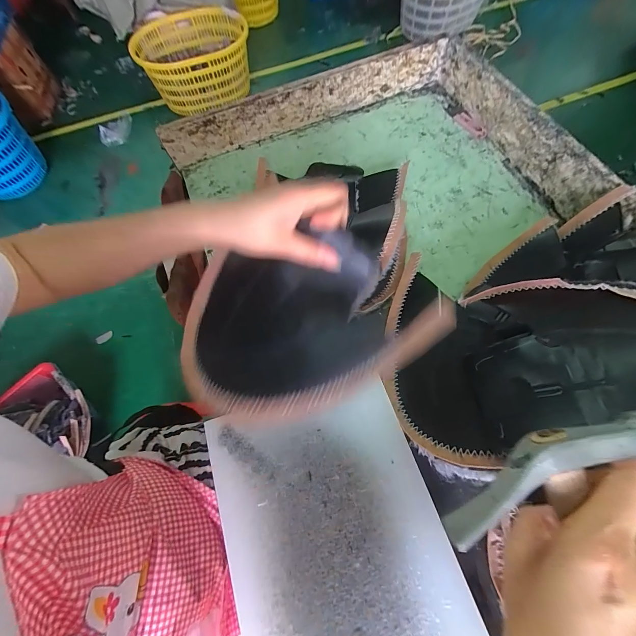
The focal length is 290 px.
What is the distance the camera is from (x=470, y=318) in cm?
32.8

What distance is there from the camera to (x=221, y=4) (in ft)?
5.311

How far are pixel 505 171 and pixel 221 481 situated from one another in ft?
1.990

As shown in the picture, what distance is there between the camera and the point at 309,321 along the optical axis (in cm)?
32.2

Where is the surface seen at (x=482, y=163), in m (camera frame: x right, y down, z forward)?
(0.278, -0.261, 0.498)

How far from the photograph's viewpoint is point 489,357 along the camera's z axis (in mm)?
283

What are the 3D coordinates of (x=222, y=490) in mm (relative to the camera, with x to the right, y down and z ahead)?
(-95, 173, 294)

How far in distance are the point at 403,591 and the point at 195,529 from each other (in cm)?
26.3

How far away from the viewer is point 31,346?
3.872ft

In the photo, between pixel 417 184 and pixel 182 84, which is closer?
pixel 417 184

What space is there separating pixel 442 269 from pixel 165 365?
1.143 m

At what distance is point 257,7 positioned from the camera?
1.991 meters

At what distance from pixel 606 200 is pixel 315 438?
18.07 inches

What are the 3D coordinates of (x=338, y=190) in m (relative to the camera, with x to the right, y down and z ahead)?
(0.019, -0.115, 0.265)

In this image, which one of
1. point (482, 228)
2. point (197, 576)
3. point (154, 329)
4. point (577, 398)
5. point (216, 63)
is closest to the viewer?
point (577, 398)

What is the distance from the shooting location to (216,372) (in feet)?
1.118

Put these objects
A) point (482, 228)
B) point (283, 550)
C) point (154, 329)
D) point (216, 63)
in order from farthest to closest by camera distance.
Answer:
point (216, 63), point (154, 329), point (482, 228), point (283, 550)

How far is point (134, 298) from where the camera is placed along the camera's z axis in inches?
50.89

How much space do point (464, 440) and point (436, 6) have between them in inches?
101.09

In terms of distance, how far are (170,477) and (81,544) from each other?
16.9 cm

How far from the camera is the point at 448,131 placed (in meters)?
0.529

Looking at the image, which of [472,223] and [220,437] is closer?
[220,437]

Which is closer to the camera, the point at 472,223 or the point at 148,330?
the point at 472,223
